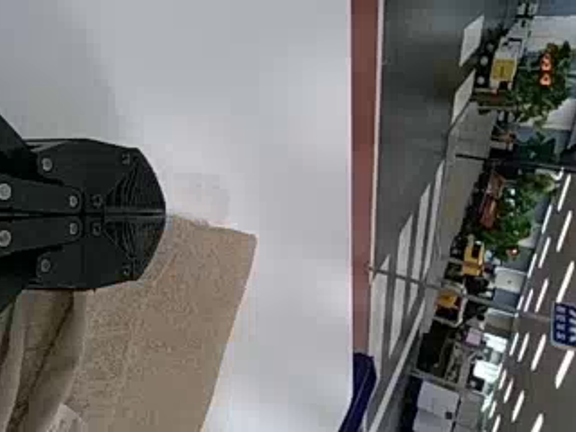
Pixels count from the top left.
(1) Could you work out the distance between the spot at pixel (504, 344) and the brown towel seen at (175, 315)?
Solution: About 384.2 in
(2) What's the depth to the spot at pixel (189, 31)?
Solution: About 10.3 in
(3) Please tell me whether the brown towel seen at (175, 315) or the spot at pixel (504, 261) is farther from the camera.
Solution: The spot at pixel (504, 261)
(4) Judging by depth only, is the spot at pixel (315, 368) nearer to the viewer than the spot at pixel (287, 184)? Reply YES or NO.
Solution: NO
(5) From this vantage point, how far off is the spot at pixel (373, 296)?
Solution: About 157.9 in
(6) What's the depth of the spot at pixel (2, 98) in this frame?
Solution: About 7.0 in
